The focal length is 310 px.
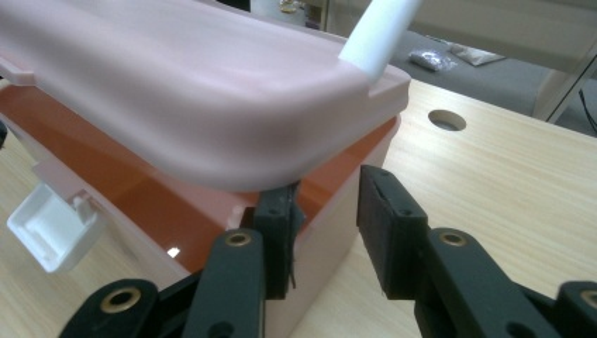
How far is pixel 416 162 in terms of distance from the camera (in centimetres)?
34.8

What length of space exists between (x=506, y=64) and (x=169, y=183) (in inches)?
96.36

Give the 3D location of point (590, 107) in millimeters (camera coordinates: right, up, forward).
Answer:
(1597, 333, 1662)

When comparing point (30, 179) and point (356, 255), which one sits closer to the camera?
point (356, 255)

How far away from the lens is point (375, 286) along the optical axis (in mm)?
241

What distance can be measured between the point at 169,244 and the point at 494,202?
0.32 m

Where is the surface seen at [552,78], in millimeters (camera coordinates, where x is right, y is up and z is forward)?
(1285, 458, 1534)

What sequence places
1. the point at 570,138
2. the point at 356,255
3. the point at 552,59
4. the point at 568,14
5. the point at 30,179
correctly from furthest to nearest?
the point at 552,59 → the point at 568,14 → the point at 570,138 → the point at 30,179 → the point at 356,255

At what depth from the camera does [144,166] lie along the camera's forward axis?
0.30 m

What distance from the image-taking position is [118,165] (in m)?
0.28

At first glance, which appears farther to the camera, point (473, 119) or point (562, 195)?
point (473, 119)

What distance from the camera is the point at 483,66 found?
2.01 meters

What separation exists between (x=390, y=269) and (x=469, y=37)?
168.7 centimetres

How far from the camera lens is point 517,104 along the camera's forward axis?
1701 mm

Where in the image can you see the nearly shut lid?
[176,99]

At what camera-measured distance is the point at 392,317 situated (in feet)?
0.74

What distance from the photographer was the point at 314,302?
230 millimetres

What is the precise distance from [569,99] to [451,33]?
58.9cm
